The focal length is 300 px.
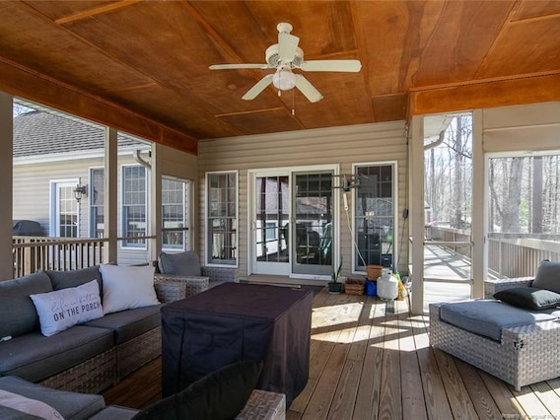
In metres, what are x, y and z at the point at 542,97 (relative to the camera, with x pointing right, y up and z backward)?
(3.11, 1.33, -3.48)

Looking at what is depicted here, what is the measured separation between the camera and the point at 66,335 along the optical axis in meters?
2.29

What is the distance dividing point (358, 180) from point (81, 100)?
428cm

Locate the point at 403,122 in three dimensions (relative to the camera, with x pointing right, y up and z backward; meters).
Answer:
(2.15, 1.51, -5.18)

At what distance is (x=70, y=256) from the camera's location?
4732 millimetres

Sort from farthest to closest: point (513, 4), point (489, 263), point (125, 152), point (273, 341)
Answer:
point (125, 152), point (489, 263), point (513, 4), point (273, 341)

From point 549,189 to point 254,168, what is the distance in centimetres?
467

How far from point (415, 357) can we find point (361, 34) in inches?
118

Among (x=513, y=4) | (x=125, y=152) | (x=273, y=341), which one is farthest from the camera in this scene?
(x=125, y=152)

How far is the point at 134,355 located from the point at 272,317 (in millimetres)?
1621

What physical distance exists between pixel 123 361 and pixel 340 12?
131 inches

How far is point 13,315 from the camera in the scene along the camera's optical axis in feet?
7.48

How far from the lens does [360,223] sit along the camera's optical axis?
5.45 meters

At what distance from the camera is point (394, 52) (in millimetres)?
3050

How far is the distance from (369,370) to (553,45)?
141 inches

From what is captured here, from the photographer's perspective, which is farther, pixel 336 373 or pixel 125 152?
pixel 125 152

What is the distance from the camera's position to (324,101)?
171 inches

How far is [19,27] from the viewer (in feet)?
8.91

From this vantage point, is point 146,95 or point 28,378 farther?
point 146,95

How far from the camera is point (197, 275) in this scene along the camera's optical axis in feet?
13.7

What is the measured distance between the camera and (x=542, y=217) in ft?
12.2

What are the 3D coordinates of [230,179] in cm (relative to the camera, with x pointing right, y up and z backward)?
(-104, 63, -649)
